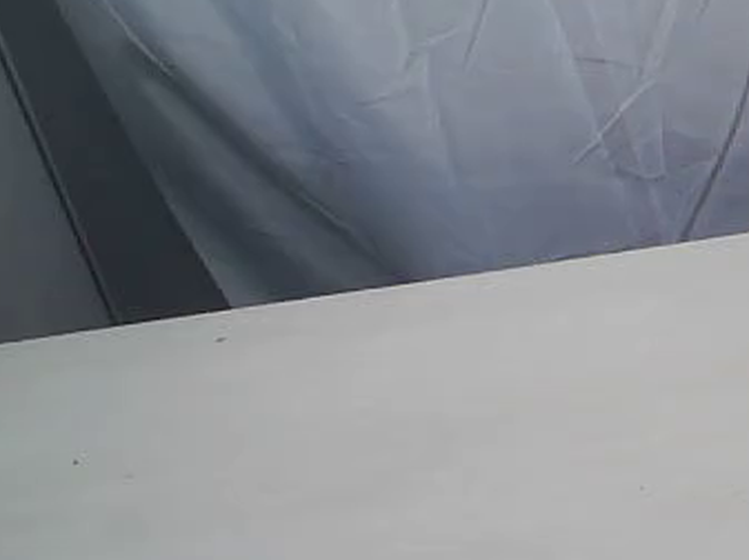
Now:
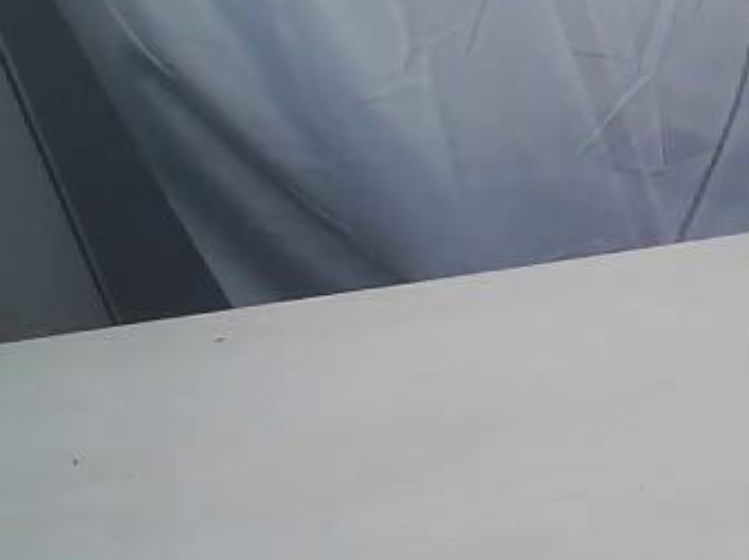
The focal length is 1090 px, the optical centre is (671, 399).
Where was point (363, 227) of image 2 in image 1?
[364, 228]
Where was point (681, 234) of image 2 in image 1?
[683, 234]
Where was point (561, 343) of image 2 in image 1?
[560, 343]
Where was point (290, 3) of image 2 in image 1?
[291, 4]
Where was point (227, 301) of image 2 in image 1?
[226, 301]
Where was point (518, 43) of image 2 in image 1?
[519, 44]
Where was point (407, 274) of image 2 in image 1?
[409, 273]
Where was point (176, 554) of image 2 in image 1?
[174, 553]
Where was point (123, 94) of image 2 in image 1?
[124, 95]
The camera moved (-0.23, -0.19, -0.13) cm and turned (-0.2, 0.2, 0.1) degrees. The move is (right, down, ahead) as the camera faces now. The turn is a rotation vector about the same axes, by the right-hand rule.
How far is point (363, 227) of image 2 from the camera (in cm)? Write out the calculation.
Match in image 1: (364, 228)
Lens distortion: small
Without the rotation = (364, 228) rotated by (0.2, -0.2, -0.1) degrees = (359, 224)
Disparity in x = 359 - 363 = -4 px, too small to triangulate
Depth by eye ≈ 84.4 cm
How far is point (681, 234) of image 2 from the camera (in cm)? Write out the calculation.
Match in image 1: (683, 234)
Lens distortion: small
Without the rotation = (683, 234) rotated by (0.2, -0.2, -0.1) degrees = (679, 230)
Disparity in y = 230 - 234 = -4 px, too small to triangulate
Depth by eye ≈ 84.7 cm
